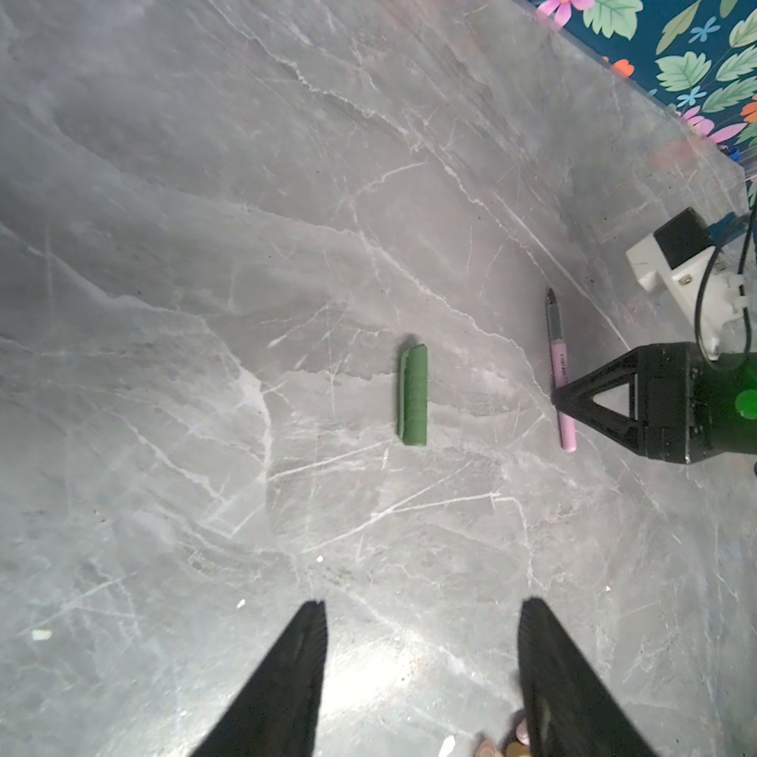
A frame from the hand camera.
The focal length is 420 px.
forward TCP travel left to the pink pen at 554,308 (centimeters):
27.4
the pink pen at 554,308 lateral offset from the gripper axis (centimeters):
right: 10.8
